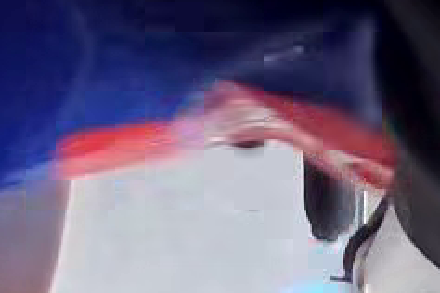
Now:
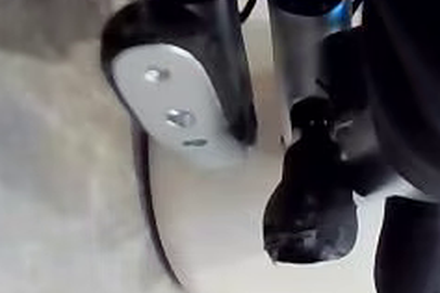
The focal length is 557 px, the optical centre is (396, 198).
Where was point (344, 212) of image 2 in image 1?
moved
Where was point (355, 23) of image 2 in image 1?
out of view
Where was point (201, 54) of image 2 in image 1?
moved
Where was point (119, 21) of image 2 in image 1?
moved
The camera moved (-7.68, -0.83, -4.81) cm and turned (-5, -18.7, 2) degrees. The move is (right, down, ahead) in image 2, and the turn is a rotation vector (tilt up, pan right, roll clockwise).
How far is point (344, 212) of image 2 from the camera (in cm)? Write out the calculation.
Same point in image 1: it moved, so can't triangulate
Estimated depth ≈ 10.3 cm
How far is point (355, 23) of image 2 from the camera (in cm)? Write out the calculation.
Same point in image 1: out of view, so can't triangulate
Estimated depth ≈ 11.4 cm
